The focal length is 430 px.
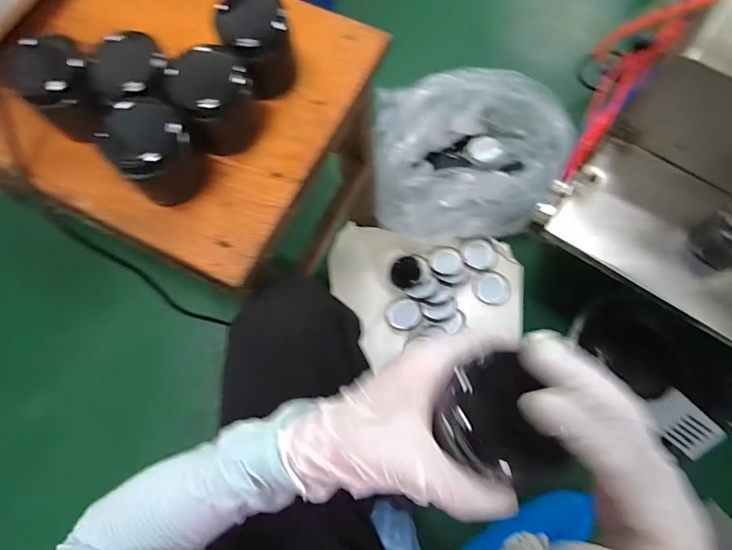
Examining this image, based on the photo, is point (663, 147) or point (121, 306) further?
point (121, 306)

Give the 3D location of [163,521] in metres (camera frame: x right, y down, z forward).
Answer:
(-0.130, 0.157, 0.274)

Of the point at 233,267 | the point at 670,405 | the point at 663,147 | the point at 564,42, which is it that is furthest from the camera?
the point at 564,42

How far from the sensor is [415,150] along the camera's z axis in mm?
788

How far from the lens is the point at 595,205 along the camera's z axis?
1.823 feet

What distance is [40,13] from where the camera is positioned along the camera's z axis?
0.438 metres

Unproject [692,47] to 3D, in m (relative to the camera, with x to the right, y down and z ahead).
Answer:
(0.351, -0.245, 0.463)

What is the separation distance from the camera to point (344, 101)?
1.346 feet

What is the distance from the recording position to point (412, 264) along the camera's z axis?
820mm

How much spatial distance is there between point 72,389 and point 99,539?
0.665 metres

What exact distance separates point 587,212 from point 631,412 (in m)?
0.429

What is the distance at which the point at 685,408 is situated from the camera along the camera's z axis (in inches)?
27.13

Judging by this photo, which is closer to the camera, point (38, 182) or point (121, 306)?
point (38, 182)

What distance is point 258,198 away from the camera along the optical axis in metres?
0.385

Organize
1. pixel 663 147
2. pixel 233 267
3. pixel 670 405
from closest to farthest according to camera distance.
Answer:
pixel 233 267 → pixel 663 147 → pixel 670 405

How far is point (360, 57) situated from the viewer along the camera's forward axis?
1.396 ft

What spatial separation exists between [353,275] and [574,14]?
103.5 cm

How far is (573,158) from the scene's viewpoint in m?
0.539

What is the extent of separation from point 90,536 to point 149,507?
0.041 m

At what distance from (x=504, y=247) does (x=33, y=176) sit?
70.2cm

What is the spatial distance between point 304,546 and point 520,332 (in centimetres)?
54.4

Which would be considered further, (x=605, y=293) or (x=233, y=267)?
(x=605, y=293)

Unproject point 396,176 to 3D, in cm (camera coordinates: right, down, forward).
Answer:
(5.2, -16.8, 73.5)
